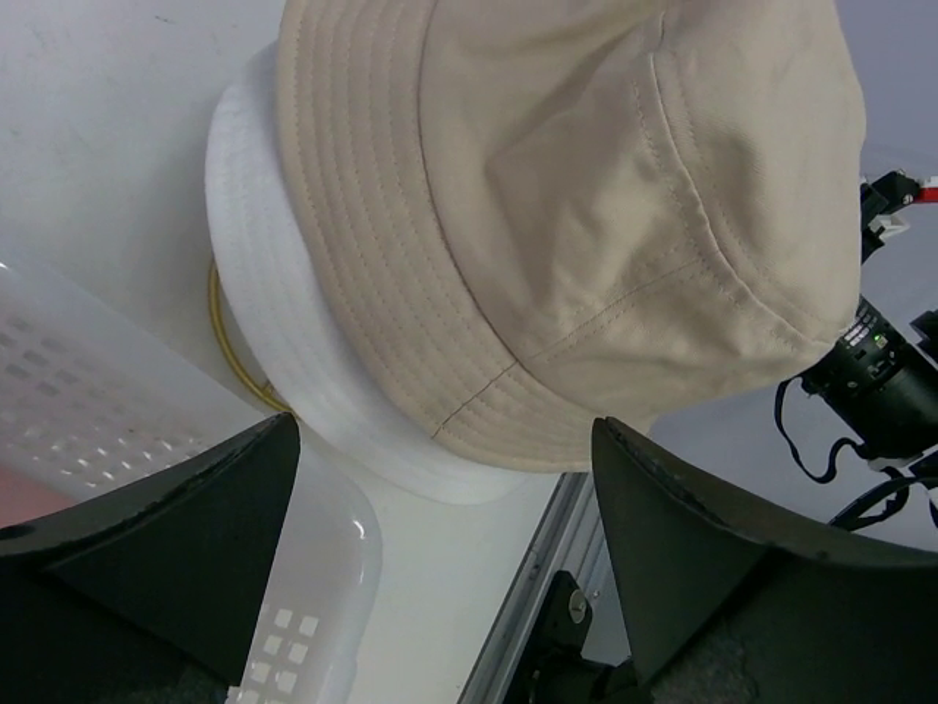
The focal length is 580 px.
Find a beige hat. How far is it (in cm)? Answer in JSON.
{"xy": [575, 213], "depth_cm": 17.2}
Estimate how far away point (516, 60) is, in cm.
18.5
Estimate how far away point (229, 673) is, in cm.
10.6
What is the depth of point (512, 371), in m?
0.208
